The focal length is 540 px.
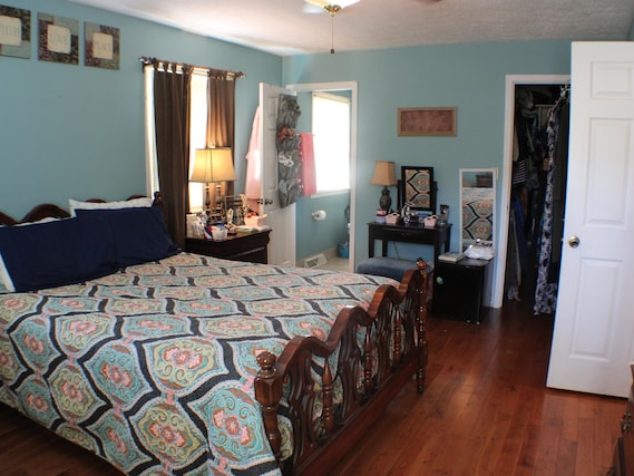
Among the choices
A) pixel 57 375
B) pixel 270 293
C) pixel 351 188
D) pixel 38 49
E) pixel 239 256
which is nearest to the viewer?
pixel 57 375

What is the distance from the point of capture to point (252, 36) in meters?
4.72

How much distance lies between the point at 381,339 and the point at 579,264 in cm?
137

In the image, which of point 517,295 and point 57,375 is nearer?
point 57,375

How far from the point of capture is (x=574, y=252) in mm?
3187

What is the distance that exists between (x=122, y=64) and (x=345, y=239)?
4200 mm

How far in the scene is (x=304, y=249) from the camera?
6559mm

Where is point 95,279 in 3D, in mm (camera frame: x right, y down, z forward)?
(-1304, 243, 3171)

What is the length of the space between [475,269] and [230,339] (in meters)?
2.95

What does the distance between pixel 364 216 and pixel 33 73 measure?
3358mm

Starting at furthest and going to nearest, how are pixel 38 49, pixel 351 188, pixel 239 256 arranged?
pixel 351 188
pixel 239 256
pixel 38 49

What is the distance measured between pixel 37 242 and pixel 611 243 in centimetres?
329

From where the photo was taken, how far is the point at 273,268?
3478 mm

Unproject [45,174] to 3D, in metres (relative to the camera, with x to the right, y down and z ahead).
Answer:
(-1.77, -0.41, 3.51)

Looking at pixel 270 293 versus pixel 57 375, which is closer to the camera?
pixel 57 375

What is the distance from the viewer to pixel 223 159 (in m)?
4.42

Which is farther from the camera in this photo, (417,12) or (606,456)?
(417,12)

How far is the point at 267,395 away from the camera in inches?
70.0

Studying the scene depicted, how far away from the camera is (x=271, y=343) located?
2.14 m

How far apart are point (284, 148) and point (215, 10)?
186 cm

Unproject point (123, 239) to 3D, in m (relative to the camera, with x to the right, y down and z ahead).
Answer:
(-1.27, 0.01, 3.52)

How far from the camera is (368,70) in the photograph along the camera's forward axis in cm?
544

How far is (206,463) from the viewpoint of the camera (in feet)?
6.36
